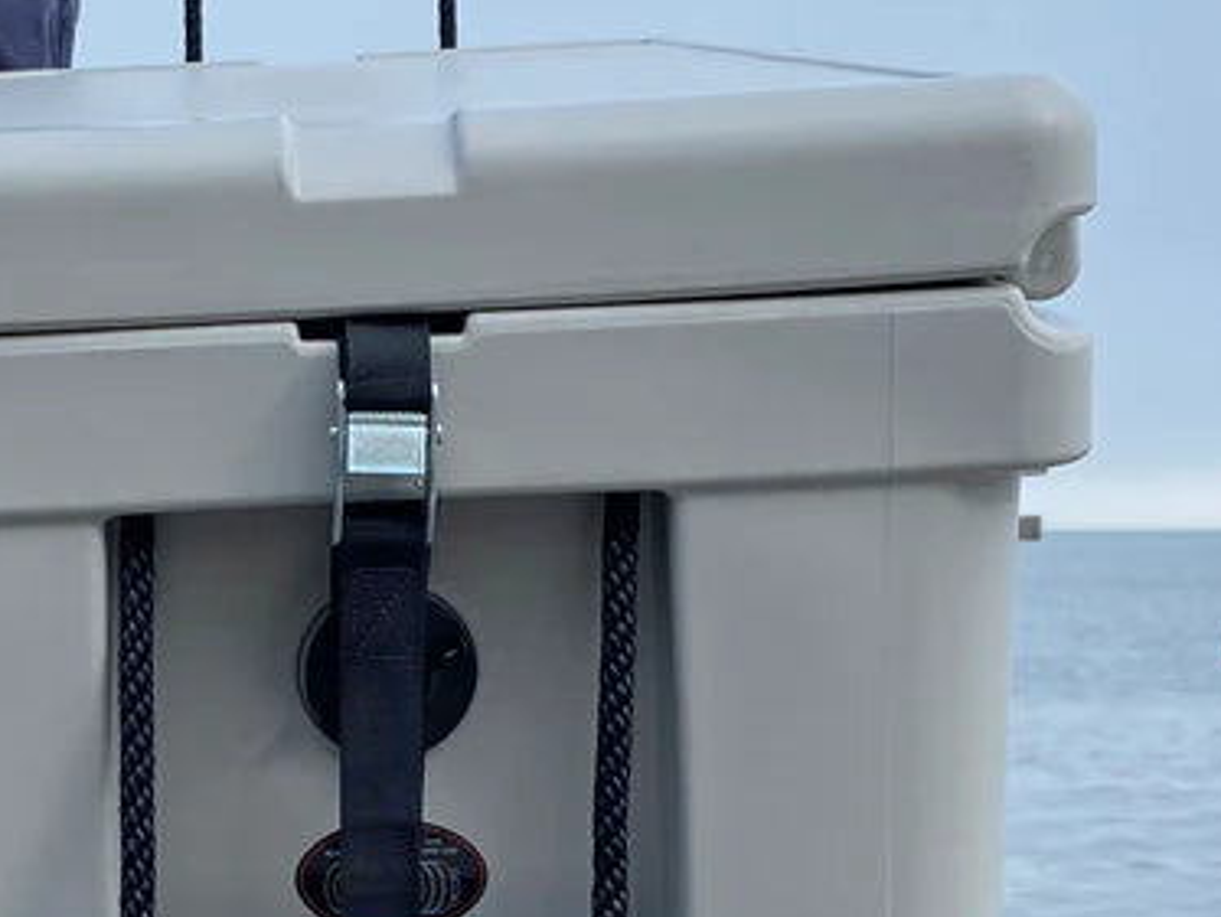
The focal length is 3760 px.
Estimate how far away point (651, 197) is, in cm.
112.6
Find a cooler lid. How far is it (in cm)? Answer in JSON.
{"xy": [380, 190], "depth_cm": 112.3}
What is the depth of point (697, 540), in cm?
115.3
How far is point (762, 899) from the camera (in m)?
1.181
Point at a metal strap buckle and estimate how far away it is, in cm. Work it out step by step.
Position in the image: (383, 458)
Edge pixels: (341, 383), (429, 530)
Span in the image = sqrt((429 - 341)^2 + (530 - 383)^2) = 171 px
Physical span: about 5.1 cm
Depth = focal length * physical span / span in the image = 3760 * 5.1 / 171 = 112.1 cm
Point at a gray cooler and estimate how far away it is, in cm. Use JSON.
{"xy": [204, 406], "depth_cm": 113.6}
